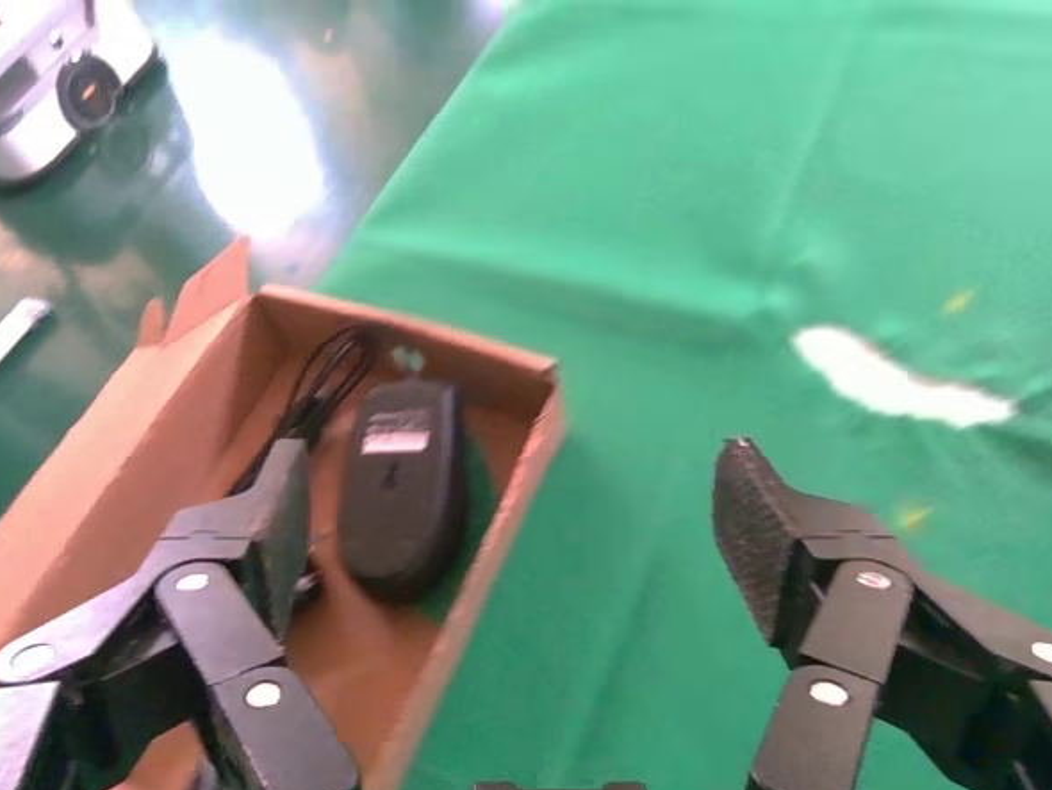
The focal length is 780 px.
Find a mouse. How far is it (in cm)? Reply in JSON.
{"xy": [402, 482], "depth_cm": 34.0}
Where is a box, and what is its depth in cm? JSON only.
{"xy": [104, 482], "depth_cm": 37.5}
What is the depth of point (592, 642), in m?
0.338
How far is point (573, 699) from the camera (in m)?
0.327
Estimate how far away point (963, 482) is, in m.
0.343
